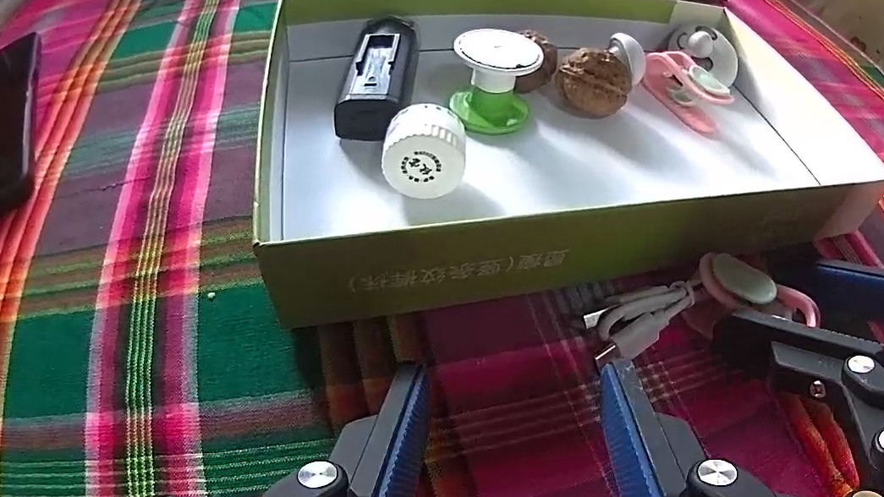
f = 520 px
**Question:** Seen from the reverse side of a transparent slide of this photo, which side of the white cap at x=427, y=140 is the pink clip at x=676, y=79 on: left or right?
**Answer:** left

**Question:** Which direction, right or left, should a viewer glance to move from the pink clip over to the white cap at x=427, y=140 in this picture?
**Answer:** left

